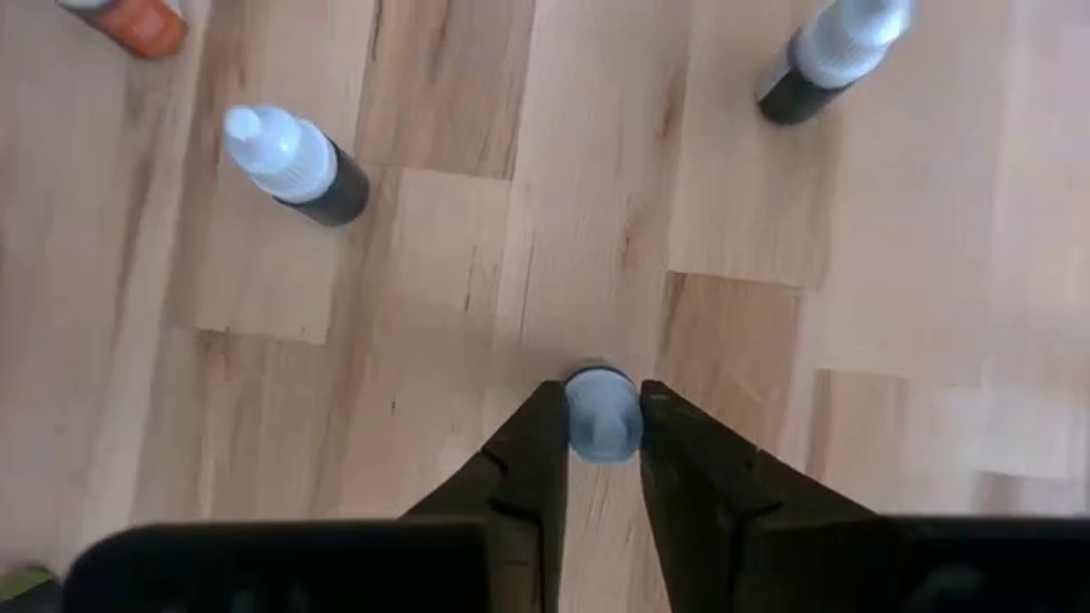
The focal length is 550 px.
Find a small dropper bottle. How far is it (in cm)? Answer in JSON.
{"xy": [300, 169], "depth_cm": 11.2}
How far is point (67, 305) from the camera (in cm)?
14.4
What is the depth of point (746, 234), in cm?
15.0
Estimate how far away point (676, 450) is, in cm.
7.7
